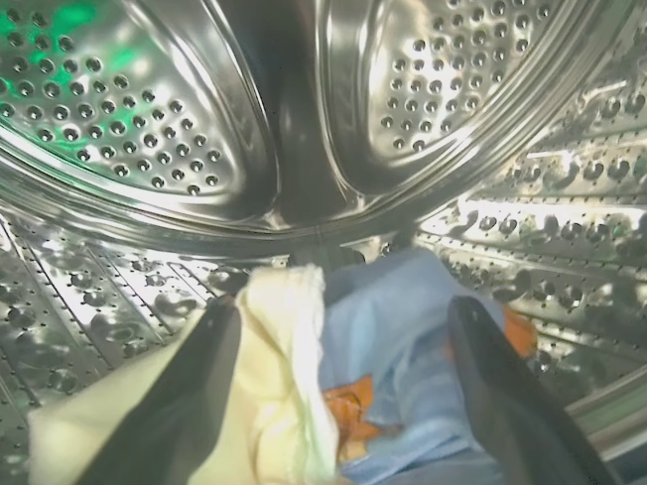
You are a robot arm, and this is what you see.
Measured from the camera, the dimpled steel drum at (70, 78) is 33 centimetres away.
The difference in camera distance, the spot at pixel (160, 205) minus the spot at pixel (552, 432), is 33 centimetres.
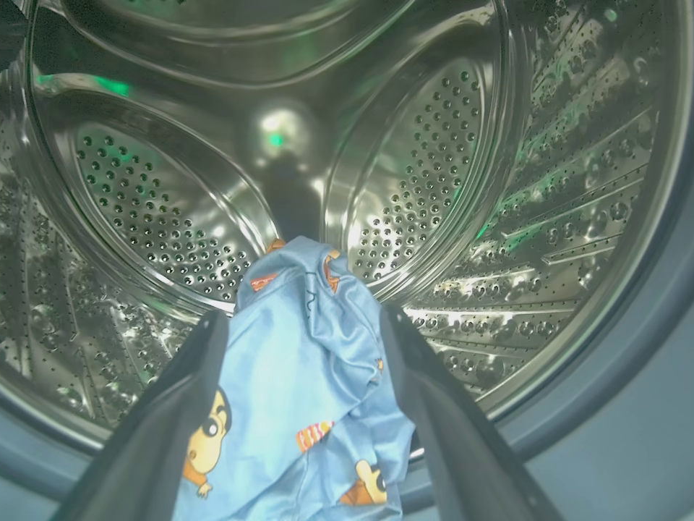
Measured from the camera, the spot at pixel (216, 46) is 34 centimetres away.
